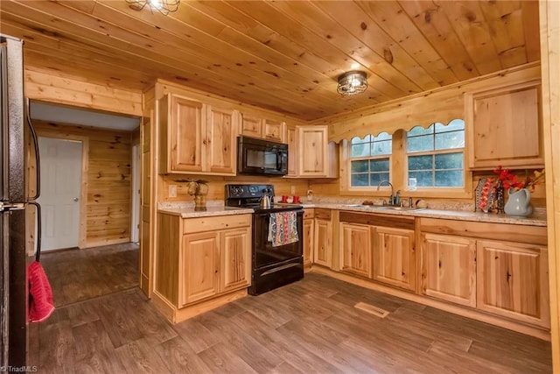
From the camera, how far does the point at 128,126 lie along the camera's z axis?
495 cm

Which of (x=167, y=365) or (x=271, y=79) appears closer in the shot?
(x=167, y=365)

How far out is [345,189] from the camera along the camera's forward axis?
3.94 m

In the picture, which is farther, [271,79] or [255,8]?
[271,79]

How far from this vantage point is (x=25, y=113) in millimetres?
1289

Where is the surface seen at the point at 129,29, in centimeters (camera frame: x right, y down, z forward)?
(-107, -112, 181)

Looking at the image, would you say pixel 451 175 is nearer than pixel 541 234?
No

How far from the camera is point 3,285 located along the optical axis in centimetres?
111

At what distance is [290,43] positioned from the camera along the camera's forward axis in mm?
1989

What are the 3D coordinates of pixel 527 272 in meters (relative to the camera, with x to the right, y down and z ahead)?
(1.97, 0.68, 2.04)

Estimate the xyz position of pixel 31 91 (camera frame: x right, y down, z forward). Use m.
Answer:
(-2.26, -0.87, 2.32)

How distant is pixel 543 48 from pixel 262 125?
2.61 meters

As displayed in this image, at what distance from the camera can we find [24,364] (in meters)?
1.16

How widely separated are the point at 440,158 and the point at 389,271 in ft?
4.84

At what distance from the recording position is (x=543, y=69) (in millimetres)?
1321

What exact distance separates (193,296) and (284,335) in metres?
0.91

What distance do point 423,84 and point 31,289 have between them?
3580 millimetres

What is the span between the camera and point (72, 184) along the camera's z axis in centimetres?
479

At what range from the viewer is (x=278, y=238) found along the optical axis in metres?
2.97

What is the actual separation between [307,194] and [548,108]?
325 cm

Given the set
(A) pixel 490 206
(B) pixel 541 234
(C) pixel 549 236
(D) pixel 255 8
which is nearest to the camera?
(C) pixel 549 236

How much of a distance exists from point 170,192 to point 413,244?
2.65 meters

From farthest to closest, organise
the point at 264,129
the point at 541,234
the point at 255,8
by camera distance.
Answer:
the point at 264,129, the point at 541,234, the point at 255,8
